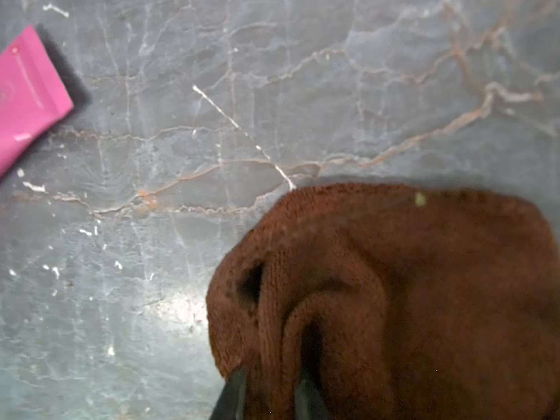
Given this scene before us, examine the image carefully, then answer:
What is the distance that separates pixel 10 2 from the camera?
130mm

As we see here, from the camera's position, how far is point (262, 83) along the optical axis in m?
0.103

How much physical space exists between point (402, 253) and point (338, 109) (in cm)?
4.8

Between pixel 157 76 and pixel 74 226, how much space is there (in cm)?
7.2

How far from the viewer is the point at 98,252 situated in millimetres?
120

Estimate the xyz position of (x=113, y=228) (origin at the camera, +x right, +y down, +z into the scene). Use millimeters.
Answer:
(-71, 7, 118)

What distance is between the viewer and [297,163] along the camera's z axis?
0.100 metres

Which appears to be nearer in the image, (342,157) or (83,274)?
(342,157)

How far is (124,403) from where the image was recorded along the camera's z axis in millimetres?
118

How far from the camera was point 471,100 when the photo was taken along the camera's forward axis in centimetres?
8.8

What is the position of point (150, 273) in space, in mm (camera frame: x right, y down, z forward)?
(-54, 25, 114)

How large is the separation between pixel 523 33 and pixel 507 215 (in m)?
0.050

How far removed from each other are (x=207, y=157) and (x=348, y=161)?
5.3 centimetres

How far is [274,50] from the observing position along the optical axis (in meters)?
0.102

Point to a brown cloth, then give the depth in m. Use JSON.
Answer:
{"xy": [420, 293], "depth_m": 0.084}

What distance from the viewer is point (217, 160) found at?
0.352ft

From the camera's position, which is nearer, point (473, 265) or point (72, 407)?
point (473, 265)
